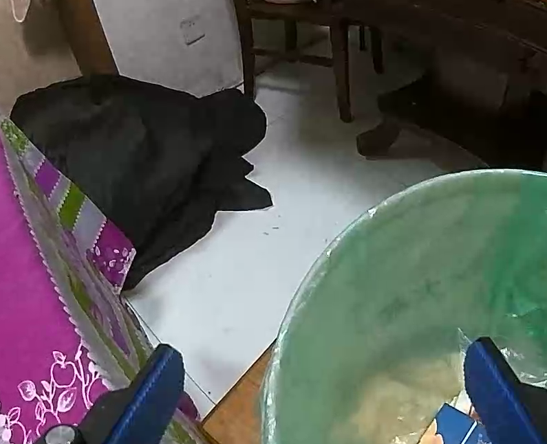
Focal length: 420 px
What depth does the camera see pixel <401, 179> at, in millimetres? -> 1194 mm.
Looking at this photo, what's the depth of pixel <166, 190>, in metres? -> 1.123 m.
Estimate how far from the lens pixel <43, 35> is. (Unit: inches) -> 49.6 in.
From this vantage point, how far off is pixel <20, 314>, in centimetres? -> 19.8 cm.
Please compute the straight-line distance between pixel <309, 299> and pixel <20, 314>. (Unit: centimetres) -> 15.9 cm.
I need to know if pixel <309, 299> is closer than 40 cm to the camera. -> Yep.
